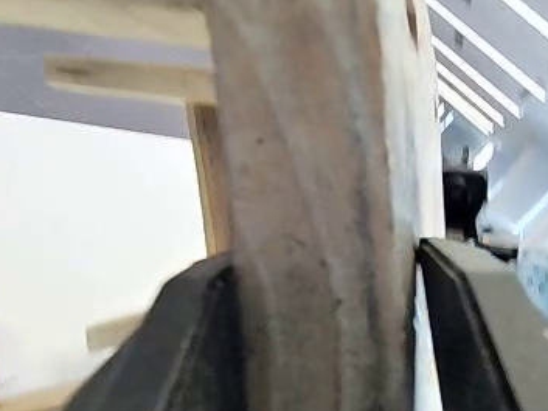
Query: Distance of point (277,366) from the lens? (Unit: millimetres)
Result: 79 millimetres
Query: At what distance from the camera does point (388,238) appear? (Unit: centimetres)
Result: 7.3 centimetres
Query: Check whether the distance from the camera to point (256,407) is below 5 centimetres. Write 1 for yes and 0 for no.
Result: 0
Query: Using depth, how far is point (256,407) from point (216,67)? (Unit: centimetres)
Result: 5.8 centimetres
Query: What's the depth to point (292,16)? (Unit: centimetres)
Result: 7.8 centimetres
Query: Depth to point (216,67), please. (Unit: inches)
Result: 3.2 inches
